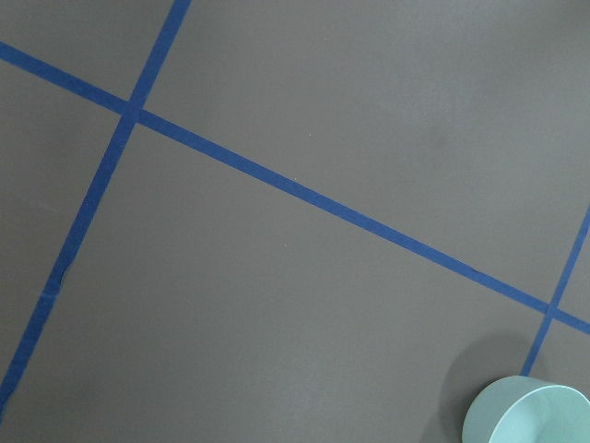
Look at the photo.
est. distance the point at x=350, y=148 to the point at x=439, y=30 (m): 0.120
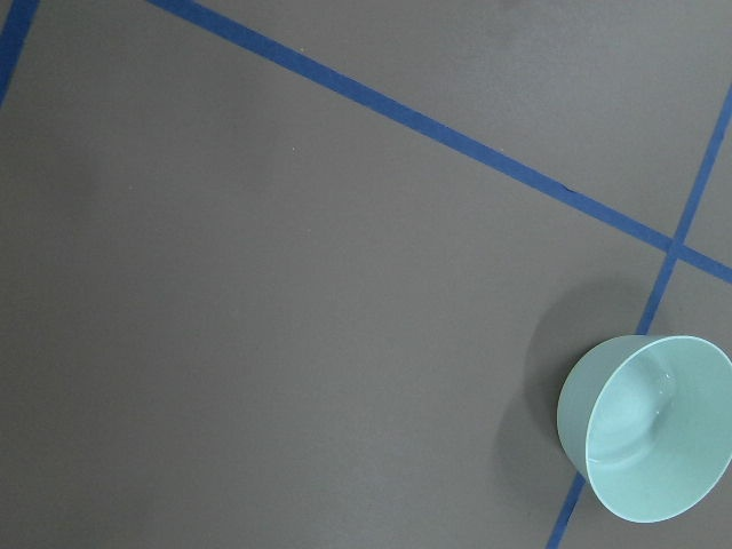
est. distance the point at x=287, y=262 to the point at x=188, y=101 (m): 0.096
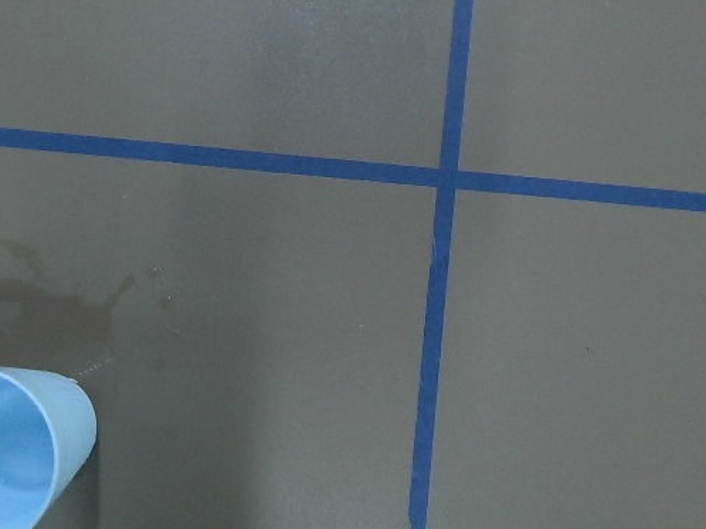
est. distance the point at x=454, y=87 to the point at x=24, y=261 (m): 0.245
